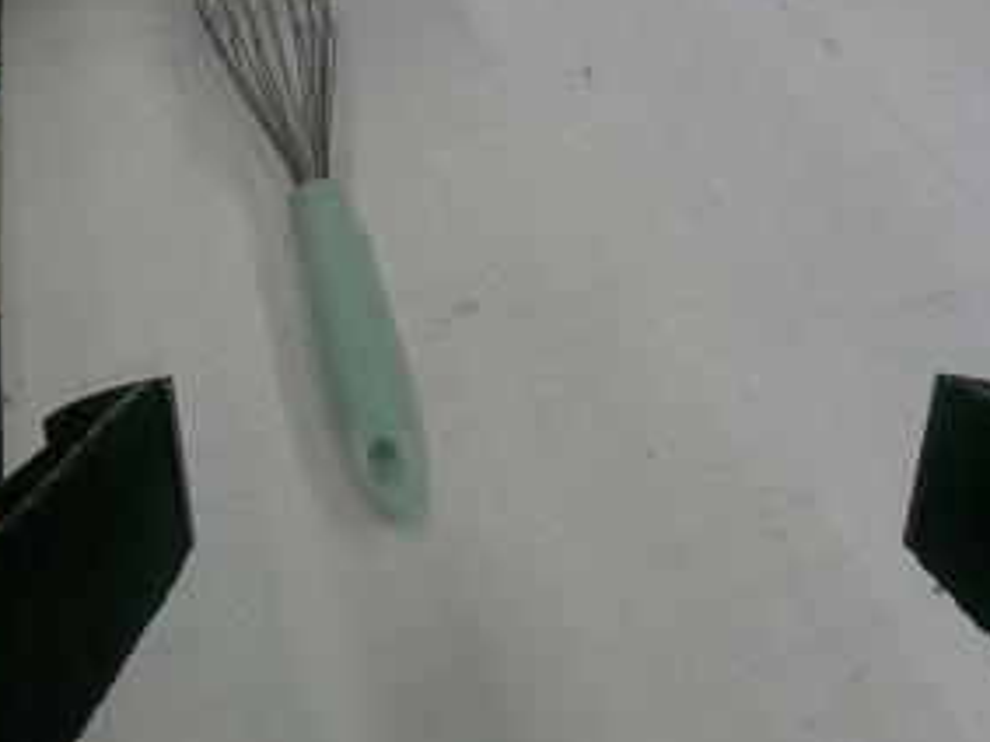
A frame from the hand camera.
Along the viewing direction, how far away is the pale green handle?
A) 534mm
B) 112mm
C) 245mm
Answer: C)
How wide is the pale green handle from the gripper's point of view?
A) 189mm
B) 51mm
C) 98mm
D) 26mm
Answer: D)
